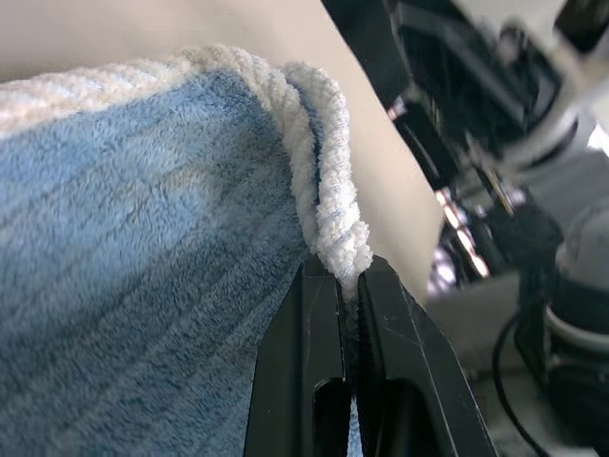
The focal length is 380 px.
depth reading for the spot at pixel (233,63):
115 mm
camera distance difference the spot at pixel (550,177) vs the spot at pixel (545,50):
49 mm
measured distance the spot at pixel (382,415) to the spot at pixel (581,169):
227 mm
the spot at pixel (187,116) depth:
108 mm
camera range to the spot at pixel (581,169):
218 mm
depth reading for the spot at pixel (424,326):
68 mm
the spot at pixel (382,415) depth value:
61 mm
